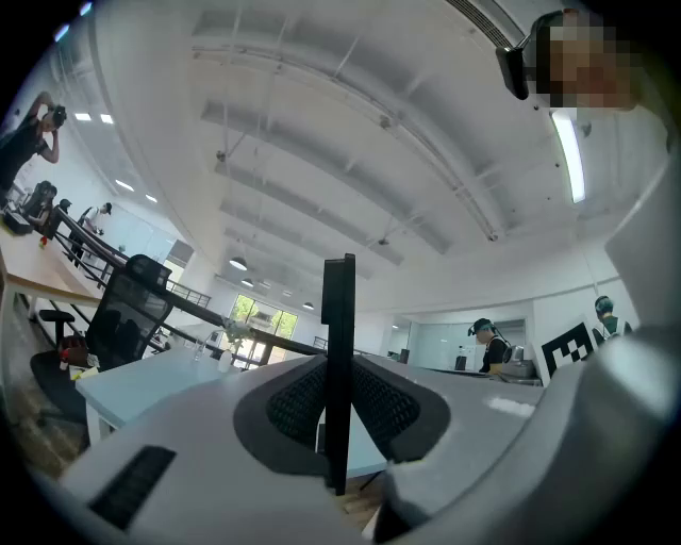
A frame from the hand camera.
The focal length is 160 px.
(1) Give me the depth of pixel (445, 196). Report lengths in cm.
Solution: about 231.7 centimeters
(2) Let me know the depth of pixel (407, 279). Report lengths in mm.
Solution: about 4346 millimeters
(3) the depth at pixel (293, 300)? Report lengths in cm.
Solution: about 747.9 centimeters
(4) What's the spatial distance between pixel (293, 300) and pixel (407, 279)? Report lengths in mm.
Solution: about 5329 millimeters
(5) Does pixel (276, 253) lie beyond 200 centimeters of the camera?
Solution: yes
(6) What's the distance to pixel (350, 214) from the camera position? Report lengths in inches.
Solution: about 143.6 inches
